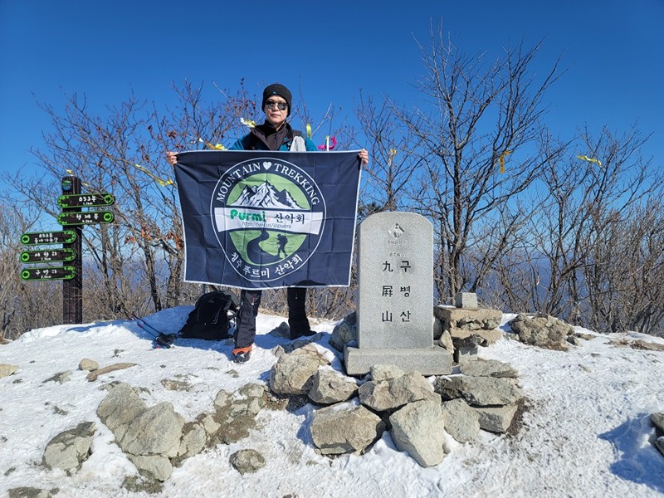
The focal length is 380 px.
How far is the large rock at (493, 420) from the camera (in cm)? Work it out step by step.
Opposite edges: (474, 410), (518, 405)
Real size ~ 36.7 cm
Apparent size = sqrt((518 - 474)**2 + (410 - 405)**2) = 44 px
Depth = focal length * real size / apparent size = 380 * 36.7 / 44 = 317.0 cm
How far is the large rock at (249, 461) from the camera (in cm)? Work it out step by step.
Opposite edges: (229, 461), (265, 461)
Real size ~ 28.7 cm
Apparent size = 265 - 229 = 36 px
Depth = focal length * real size / apparent size = 380 * 28.7 / 36 = 302.9 cm
